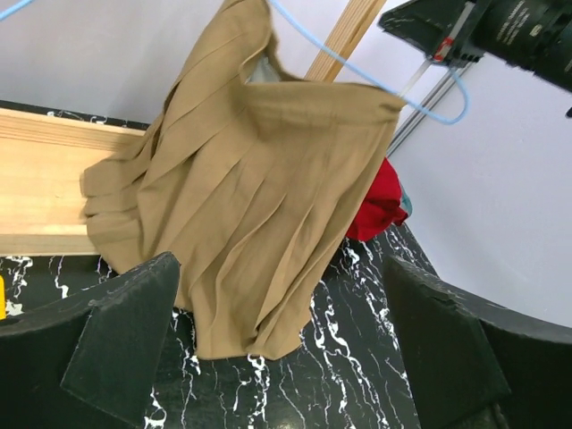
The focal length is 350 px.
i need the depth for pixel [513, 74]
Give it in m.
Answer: About 0.804 m.
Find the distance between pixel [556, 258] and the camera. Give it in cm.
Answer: About 73.0 cm.
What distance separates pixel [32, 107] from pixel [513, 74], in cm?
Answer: About 101.5 cm.
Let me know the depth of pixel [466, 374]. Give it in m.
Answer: About 0.082 m.
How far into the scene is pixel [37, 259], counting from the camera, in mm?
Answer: About 471 mm.
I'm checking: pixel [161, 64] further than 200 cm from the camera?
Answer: No.
